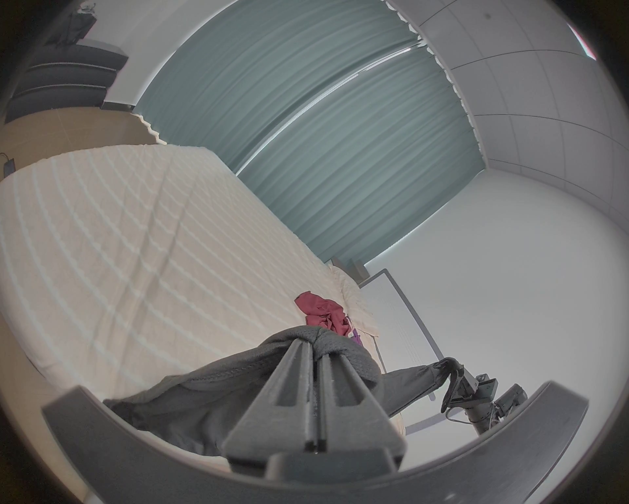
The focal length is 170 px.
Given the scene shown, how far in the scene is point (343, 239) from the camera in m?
1.95

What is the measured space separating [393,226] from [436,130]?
1243 mm

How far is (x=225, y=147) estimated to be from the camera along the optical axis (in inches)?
53.61

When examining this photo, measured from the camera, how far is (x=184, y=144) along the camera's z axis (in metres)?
1.28

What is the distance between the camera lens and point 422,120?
4.339ft

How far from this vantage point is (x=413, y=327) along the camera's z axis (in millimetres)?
1165

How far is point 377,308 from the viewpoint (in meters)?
1.53

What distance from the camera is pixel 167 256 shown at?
39.4cm

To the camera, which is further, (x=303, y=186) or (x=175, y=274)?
(x=303, y=186)

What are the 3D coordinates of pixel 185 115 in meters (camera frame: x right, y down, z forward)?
(-1.258, -1.341, 1.133)

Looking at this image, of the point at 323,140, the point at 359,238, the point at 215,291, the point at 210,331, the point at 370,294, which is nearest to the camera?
the point at 210,331

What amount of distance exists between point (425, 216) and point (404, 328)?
4.663 feet

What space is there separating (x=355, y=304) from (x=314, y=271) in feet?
1.39

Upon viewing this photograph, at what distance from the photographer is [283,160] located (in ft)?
4.86

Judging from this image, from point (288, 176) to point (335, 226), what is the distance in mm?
729

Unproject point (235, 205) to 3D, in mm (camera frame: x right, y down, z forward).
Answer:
(-460, -272, 928)

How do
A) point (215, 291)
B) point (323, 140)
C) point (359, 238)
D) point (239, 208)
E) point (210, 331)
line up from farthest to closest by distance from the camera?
point (359, 238)
point (323, 140)
point (239, 208)
point (215, 291)
point (210, 331)

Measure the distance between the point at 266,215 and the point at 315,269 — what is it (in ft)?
1.88

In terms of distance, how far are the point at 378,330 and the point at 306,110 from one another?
208.0 centimetres

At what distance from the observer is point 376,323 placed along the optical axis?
1.43 metres

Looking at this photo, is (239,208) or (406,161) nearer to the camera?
(239,208)

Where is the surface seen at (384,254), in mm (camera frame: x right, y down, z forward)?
(883, 32, 2024)

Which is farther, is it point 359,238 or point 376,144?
point 359,238
